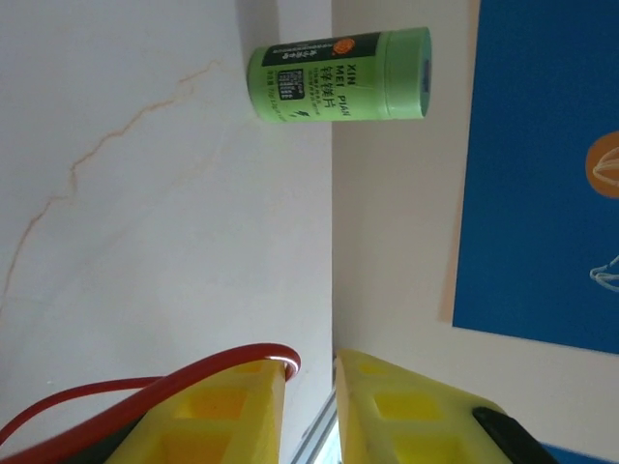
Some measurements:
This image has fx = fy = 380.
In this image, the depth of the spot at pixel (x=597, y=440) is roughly 403mm.
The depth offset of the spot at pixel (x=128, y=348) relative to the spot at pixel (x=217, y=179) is -48mm.
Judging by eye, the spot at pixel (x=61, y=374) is 146mm from the camera.
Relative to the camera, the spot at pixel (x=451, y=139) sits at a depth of 395mm.
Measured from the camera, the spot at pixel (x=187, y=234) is 204mm away.
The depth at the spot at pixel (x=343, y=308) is 491mm.
